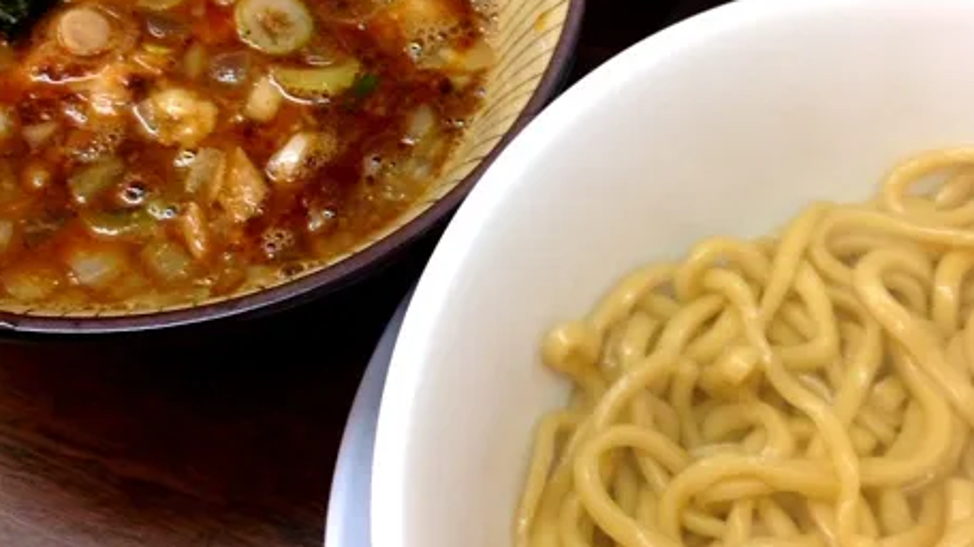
Out of the sliced scallion ring at (272,22) and the surface at (507,248), closest to the camera is the surface at (507,248).
The distance from the camera to the surface at (18,533) is 42.2 cm.
The range from the camera to the surface at (934,41) is 39.7 cm.
Along the camera's viewing axis, the surface at (970,340) is 40.1 cm out.
Measured in 3D, the distance from the sliced scallion ring at (272,22) to the surface at (934,41) is 14.8 cm.
